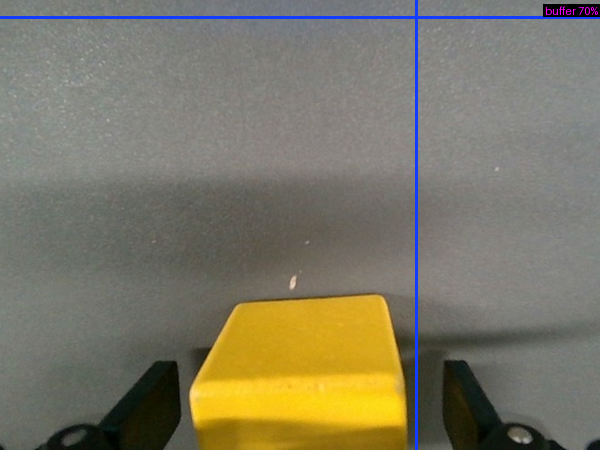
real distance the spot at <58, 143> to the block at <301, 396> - 0.11 meters
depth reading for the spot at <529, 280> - 0.14 meters
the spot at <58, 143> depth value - 0.14 meters
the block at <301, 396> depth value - 0.10 meters
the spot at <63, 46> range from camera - 0.14 meters
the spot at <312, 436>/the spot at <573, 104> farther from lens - the spot at <573, 104>
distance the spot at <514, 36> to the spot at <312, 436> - 0.12 meters
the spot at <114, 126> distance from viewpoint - 0.14 meters
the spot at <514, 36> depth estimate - 0.13 meters
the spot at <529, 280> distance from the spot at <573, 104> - 0.06 meters
